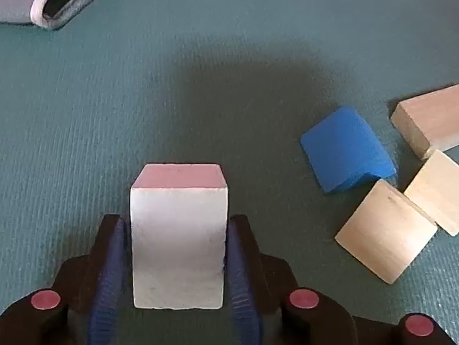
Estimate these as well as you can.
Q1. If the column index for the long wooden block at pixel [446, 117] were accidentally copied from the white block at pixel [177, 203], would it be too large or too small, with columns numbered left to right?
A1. Too small.

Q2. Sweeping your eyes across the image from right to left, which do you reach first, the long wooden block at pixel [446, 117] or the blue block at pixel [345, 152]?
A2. The long wooden block.

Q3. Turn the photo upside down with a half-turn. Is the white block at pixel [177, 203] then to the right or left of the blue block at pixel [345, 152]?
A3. Right.

